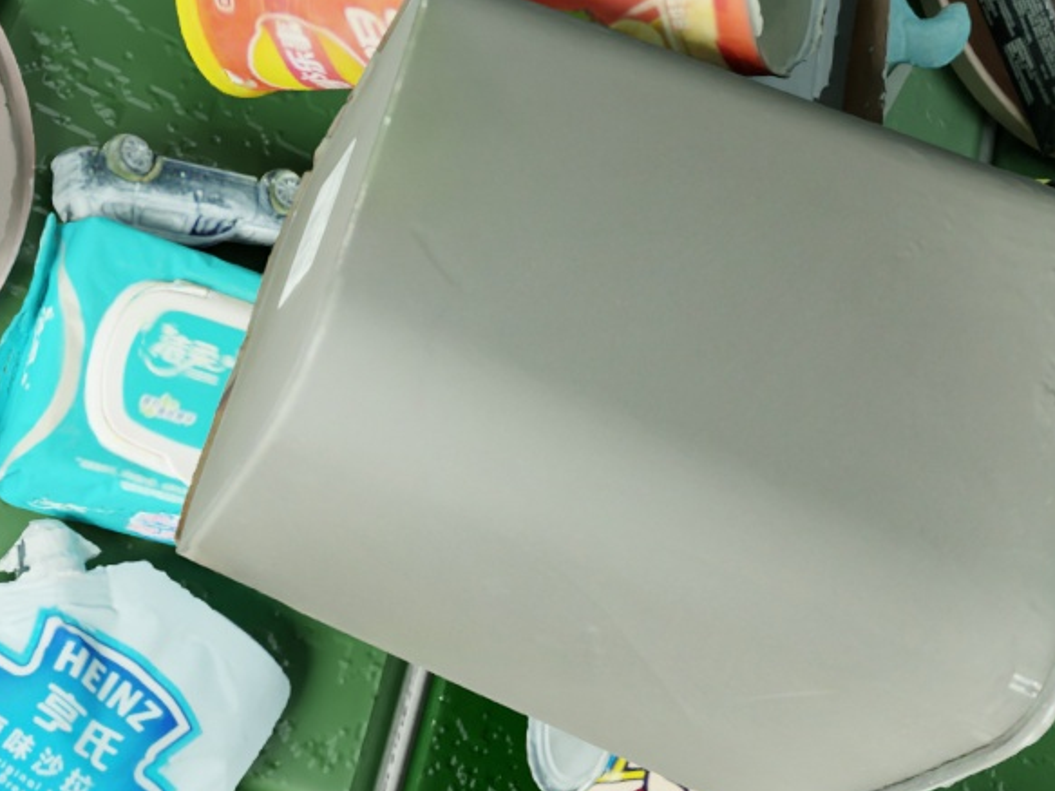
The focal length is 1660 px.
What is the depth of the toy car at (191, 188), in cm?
57.6
